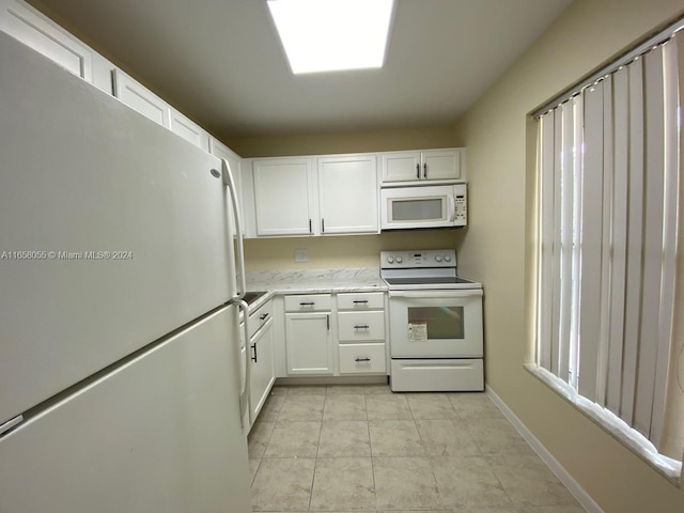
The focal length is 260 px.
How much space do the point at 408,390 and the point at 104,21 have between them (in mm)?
2978

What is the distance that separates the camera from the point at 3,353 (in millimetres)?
339

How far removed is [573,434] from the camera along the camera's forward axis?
4.26ft

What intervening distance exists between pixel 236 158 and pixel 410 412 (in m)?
2.56

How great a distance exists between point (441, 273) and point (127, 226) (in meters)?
2.60

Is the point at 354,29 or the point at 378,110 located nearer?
the point at 354,29

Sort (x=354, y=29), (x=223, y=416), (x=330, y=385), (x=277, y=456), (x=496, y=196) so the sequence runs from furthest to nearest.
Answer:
1. (x=330, y=385)
2. (x=496, y=196)
3. (x=277, y=456)
4. (x=354, y=29)
5. (x=223, y=416)

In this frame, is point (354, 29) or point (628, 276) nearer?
point (628, 276)

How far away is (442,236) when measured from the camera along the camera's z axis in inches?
107

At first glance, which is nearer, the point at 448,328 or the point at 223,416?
the point at 223,416

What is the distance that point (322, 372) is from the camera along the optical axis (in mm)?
2316

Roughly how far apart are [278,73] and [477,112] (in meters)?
1.61

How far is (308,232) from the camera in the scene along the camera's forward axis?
2514 mm

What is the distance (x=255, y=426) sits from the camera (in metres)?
1.85

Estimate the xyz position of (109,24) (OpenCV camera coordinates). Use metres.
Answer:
(-1.13, -1.13, 1.26)

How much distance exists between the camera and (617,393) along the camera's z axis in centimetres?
110

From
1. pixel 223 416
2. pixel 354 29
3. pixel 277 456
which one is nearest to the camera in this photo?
pixel 223 416

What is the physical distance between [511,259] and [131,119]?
6.58 feet

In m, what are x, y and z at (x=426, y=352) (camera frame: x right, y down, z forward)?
(0.72, 0.81, 2.19)

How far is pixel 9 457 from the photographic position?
0.34m

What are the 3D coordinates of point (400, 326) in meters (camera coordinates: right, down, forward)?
(0.50, 0.60, 2.22)

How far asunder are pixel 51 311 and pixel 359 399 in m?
2.15

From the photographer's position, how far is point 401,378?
220cm
